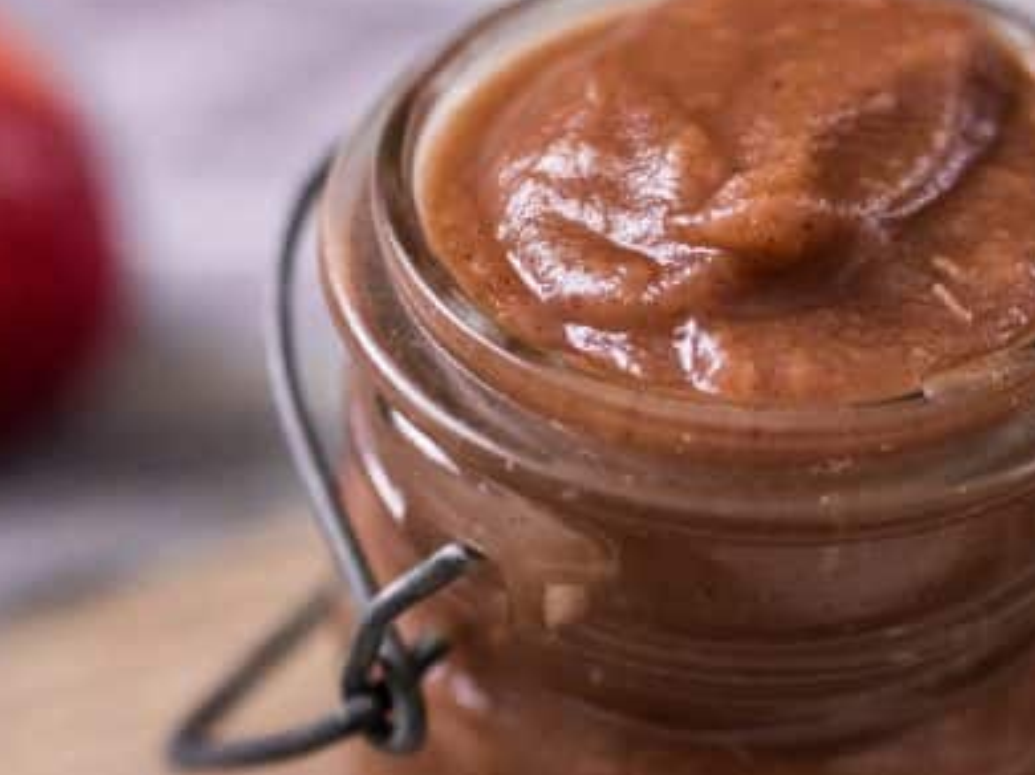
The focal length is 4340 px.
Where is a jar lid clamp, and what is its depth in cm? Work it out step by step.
Pixel: (378, 606)
Edges: (325, 155), (325, 741)
Apparent size = 741 - 155 = 586 px
Physical size ≈ 5.4 cm
Depth = focal length * physical size / apparent size = 4340 * 5.4 / 586 = 40.0 cm
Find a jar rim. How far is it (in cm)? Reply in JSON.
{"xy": [728, 433], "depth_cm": 37.4}
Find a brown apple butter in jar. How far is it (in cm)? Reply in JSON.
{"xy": [747, 566], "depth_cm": 38.4}
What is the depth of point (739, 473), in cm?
37.5
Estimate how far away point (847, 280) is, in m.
0.387
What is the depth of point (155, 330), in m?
0.580
